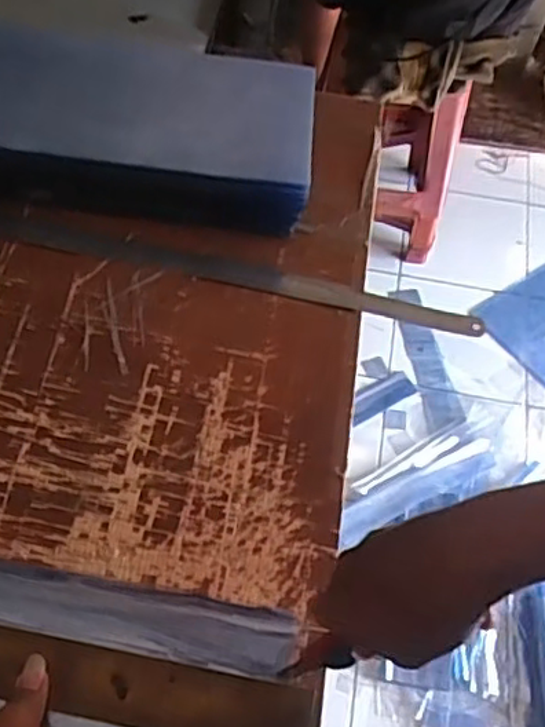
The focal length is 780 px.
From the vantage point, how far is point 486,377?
1.812m

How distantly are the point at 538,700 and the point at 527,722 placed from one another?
0.045 meters

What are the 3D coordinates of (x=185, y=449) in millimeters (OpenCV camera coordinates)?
(-72, 71, 633)

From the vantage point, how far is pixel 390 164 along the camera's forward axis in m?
2.105

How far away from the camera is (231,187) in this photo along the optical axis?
28.29 inches

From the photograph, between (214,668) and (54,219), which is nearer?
(214,668)

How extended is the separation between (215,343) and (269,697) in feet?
0.993

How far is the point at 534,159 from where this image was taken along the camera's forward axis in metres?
2.198

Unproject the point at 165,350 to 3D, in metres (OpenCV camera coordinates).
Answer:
(-0.095, -0.011, 0.688)

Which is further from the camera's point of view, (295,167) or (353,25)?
(353,25)

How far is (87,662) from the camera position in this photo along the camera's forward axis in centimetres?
52.2

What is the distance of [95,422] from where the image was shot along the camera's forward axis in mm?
635

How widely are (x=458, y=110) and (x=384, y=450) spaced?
2.272ft

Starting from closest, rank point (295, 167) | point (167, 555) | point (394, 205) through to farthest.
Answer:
point (167, 555), point (295, 167), point (394, 205)

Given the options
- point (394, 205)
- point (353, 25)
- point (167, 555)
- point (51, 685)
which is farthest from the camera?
point (394, 205)

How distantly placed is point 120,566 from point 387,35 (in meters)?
1.177

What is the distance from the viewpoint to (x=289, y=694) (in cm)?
53.5

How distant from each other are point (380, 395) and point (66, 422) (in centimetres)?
119.5

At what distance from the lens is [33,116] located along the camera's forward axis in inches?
27.93

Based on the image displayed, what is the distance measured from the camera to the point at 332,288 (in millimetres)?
748

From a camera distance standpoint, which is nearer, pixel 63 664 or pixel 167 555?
pixel 63 664

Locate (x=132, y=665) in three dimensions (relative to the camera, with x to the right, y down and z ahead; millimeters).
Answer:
(-97, 211, 525)

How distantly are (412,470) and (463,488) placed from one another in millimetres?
107
